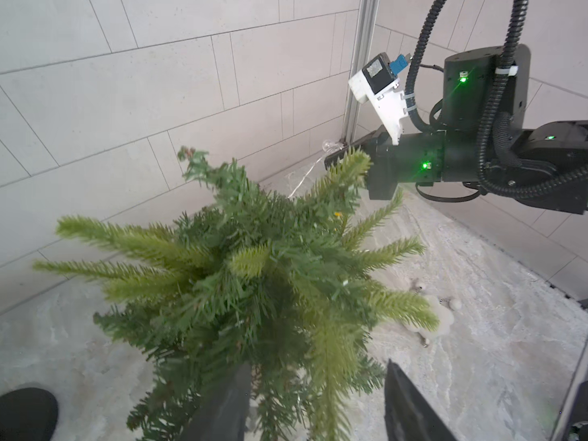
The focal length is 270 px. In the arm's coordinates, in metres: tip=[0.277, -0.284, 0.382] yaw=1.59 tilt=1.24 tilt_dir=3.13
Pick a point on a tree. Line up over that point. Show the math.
Tree: pixel (246, 289)
Where the gripper would land: (311, 404)
Offset right in the picture ≈ -0.048 m
Offset up in the picture ≈ 0.075 m
Picture right, in the arm's axes = (cos(yaw), sin(yaw)) = (cos(1.59), sin(1.59)) = (-0.019, 1.000)
Picture up, in the arm's axes = (-sin(yaw), cos(yaw)) = (-1.000, -0.019)
Move = offset right · picture right + offset up · picture up = -0.048 · (-0.019, 1.000) + 0.075 · (-1.000, -0.019) = (-0.074, -0.049) m
Goal = tip + move = (0.277, -0.284) + (-0.074, -0.049) = (0.203, -0.333) m
Length of the move = √((-0.074)² + (-0.049)²) = 0.089 m
Lined up before moving (within 0.02 m)? 0.089 ≥ 0.02, so no
